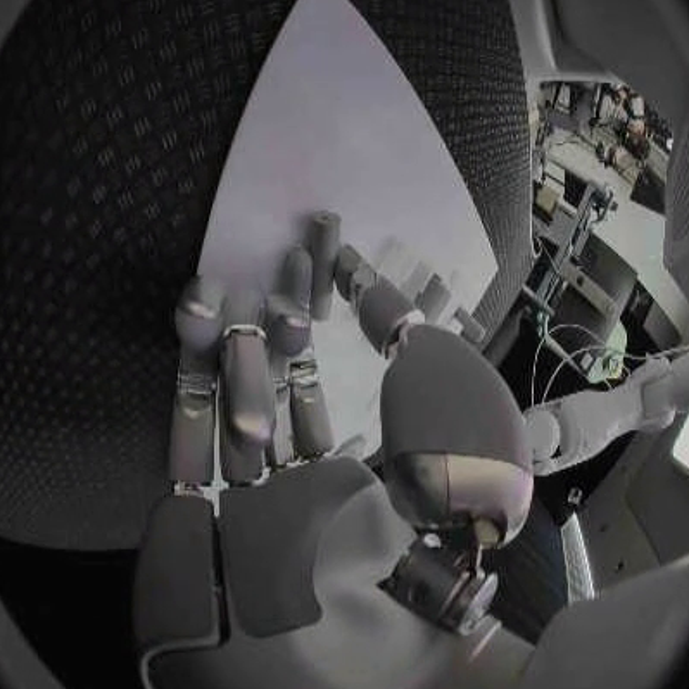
The z-distance from the camera to pixel (358, 178) is 0.110 metres.
In camera coordinates, pixel (202, 202) has a depth of 0.080 metres.
The photo places pixel (394, 132) at a depth of 0.104 metres.
By my estimate, pixel (322, 342) is 0.168 metres from the camera.
